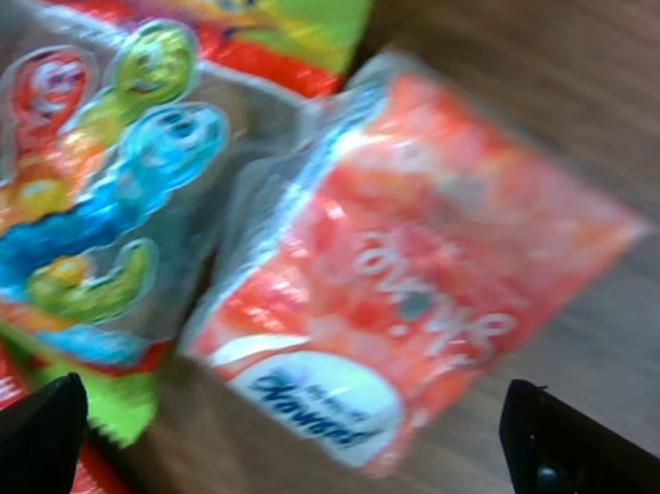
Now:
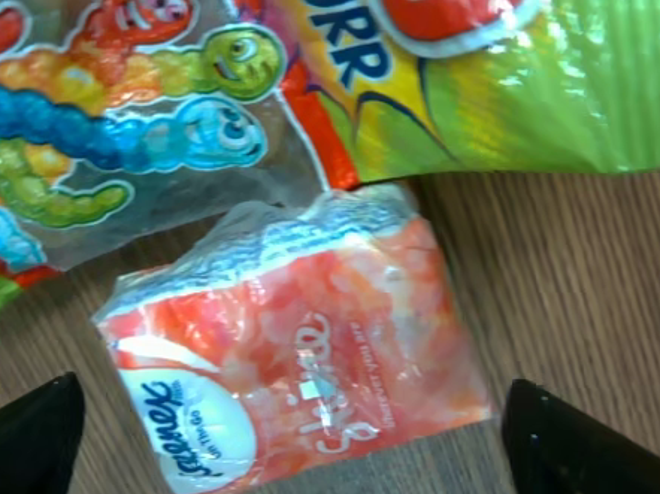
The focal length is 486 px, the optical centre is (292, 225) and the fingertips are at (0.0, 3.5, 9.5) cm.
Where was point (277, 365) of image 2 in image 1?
[358, 304]
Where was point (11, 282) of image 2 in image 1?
[139, 373]
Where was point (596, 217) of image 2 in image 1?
out of view
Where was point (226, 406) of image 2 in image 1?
[337, 368]
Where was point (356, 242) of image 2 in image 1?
[352, 142]
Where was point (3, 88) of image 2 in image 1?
out of view
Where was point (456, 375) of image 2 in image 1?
[558, 210]
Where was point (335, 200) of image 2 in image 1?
[330, 111]
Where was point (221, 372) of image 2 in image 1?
[311, 339]
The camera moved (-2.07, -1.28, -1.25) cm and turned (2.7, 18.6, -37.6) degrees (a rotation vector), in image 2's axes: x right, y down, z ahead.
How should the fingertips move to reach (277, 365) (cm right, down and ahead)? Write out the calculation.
Match in image 1: (358, 304)
Lens distortion: small
Without the rotation = (358, 304) rotated by (-2.7, -18.6, 37.6) degrees = (137, 302)
Parallax in x = 137 - 277 = -140 px
Pixels from centre = 137 - 292 = -155 px
Depth = (focal length · move right - pixels from centre · move ahead) / parallax = (486 · (-2.07) - (-155) · (-1.25)) / (-140) = (-1006.02 - 193.75) / (-140) = -1199.77 / (-140) = 8.6 cm
Right of the camera = (x - centre x) · depth / focal length = (277 - 292) · 8.6 / 486 = -0.3 cm
Down from the camera = (y - centre y) · depth / focal length = (365 - 225) · 8.6 / 486 = 2.5 cm
From the fingertips = (right, down, depth) - fingertips = (-0.3, 2.5, 8.6) - (0.0, 3.5, 9.5) = (-0.3, -1.0, -0.9) cm
Between the fingers? maybe
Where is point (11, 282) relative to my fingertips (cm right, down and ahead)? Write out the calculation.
Match in image 1: (139, 373)
Lens distortion: small
Without the rotation = (139, 373) rotated by (-2.7, -18.6, 37.6) degrees = (-140, 220)
Parallax in x = -140 - 11 = -151 px
Pixels from centre = -140 - 292 = -432 px
Depth = (focal length · move right - pixels from centre · move ahead) / parallax = (486 · (-2.07) - (-432) · (-1.25)) / (-151) = (-1006.02 - 540) / (-151) = -1546.02 / (-151) = 10.2 cm
Right of the camera = (x - centre x) · depth / focal length = (11 - 292) · 10.2 / 486 = -5.9 cm
Down from the camera = (y - centre y) · depth / focal length = (282 - 225) · 10.2 / 486 = 1.2 cm
From the fingertips = (right, down, depth) - fingertips = (-5.9, 1.2, 10.2) - (0.0, 3.5, 9.5) = (-5.9, -2.3, 0.7) cm
Between the fingers? no
